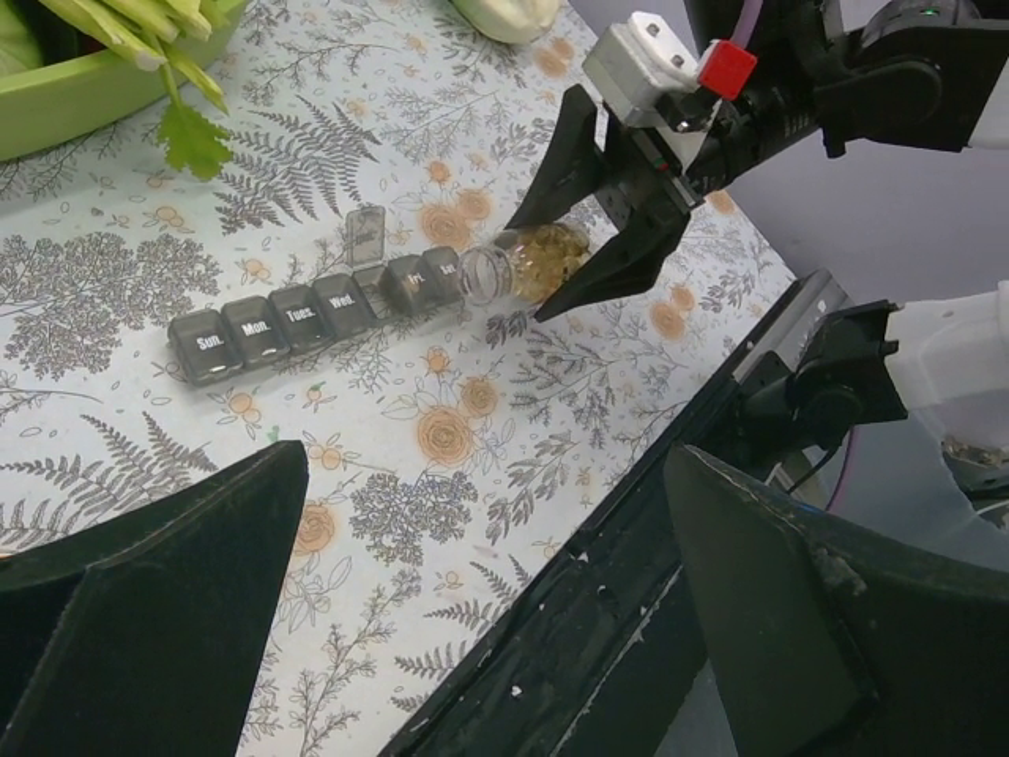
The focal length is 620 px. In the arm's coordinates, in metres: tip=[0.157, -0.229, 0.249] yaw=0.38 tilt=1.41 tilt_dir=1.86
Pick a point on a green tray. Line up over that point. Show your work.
Green tray: at (54, 103)
Going straight down, the gripper lands at: (284, 602)
Gap right in the image ~ -0.168 m
Gap up in the image ~ 0.220 m
Image right, in the arm's axes = (cos(yaw), sin(yaw)) = (cos(0.38), sin(0.38)) = (0.929, 0.371)
Image up, in the arm's axes = (-sin(yaw), cos(yaw)) = (-0.371, 0.929)
Move = gap right * image right + gap up * image up = -0.168 * (0.929, 0.371) + 0.220 * (-0.371, 0.929) = (-0.238, 0.142) m
Goal = tip + move = (0.157, -0.229) + (-0.238, 0.142) = (-0.081, -0.087) m
Length of the move = sqrt((-0.238)**2 + 0.142**2) = 0.277 m
Lined up to begin with (within 0.02 m)? 0.277 >= 0.02, so no
